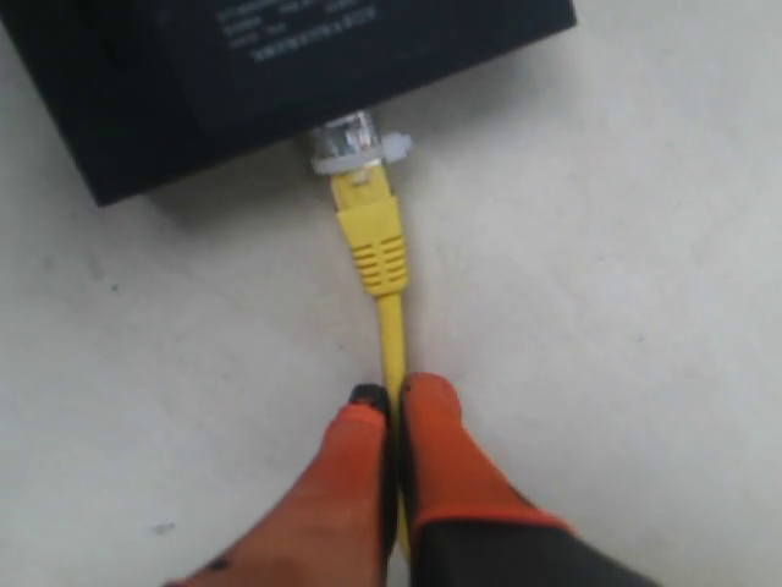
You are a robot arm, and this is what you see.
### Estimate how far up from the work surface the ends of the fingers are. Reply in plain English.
The tips are 1.8 cm up.

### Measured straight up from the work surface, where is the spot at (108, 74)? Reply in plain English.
Its height is 2.4 cm.

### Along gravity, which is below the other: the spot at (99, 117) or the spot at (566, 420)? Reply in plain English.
The spot at (566, 420) is lower.

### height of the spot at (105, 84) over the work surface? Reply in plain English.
It's 2.4 cm up.

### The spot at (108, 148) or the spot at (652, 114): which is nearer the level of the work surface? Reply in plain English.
It's the spot at (652, 114).

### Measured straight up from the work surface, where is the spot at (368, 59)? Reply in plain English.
It's 2.3 cm up.

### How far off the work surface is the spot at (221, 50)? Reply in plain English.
Its height is 2.3 cm.

